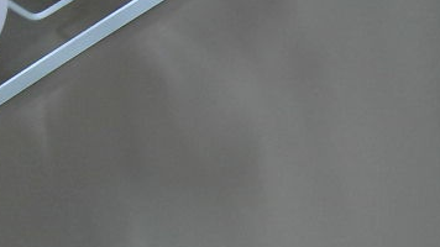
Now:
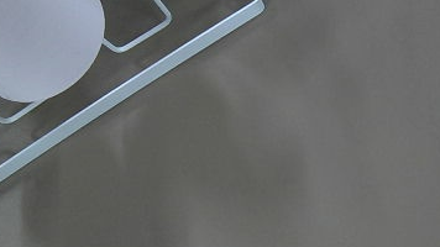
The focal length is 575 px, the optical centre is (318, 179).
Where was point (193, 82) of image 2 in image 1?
[127, 55]
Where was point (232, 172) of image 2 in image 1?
[175, 163]
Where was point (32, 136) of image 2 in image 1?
out of view
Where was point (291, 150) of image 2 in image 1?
[242, 138]
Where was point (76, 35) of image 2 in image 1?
out of view
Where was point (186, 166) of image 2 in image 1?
[120, 155]
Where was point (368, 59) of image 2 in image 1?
[331, 33]
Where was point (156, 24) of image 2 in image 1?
out of view
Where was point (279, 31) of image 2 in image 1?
out of view
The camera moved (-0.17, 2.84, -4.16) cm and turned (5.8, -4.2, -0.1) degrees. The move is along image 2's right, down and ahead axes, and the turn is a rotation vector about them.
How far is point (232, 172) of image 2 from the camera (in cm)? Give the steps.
Same point in image 1: (175, 163)
Lens distortion: small
Without the rotation = (175, 163) rotated by (-5.8, 4.2, 0.1) degrees = (219, 221)
Parallax in y = 221 - 172 = 49 px
Pixels from centre = 221 - 179 = 42 px
Depth = (focal length * move down - pixels from centre * move ahead) / parallax = (575 * 2.84 - 42 * (-4.16)) / 49 = (1633 - (-174.72)) / 49 = 1807.72 / 49 = 36.9 cm
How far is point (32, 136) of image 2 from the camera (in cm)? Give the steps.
Same point in image 1: out of view, so can't triangulate
Depth ≈ 39.0 cm
